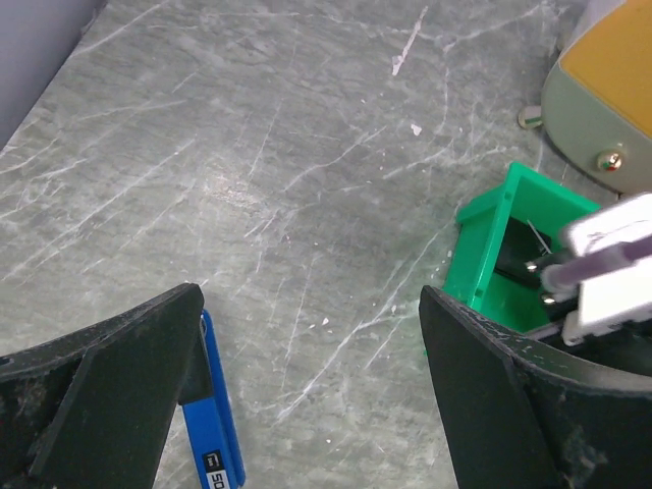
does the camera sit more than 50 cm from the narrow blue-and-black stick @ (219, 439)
No
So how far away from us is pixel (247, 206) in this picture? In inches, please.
About 14.5 in
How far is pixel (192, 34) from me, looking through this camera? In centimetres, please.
About 38.9 cm
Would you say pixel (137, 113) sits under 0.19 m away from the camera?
No
